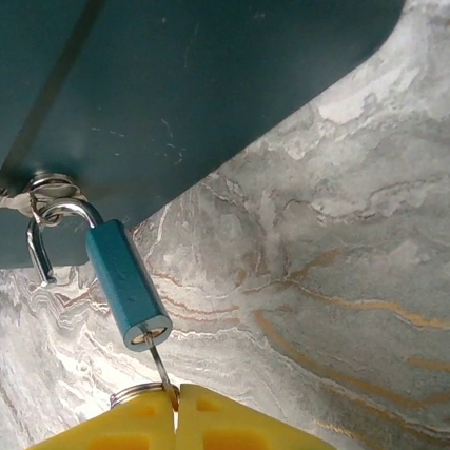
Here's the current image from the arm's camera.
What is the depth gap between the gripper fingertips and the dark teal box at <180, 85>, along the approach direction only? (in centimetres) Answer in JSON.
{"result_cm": 2.0}
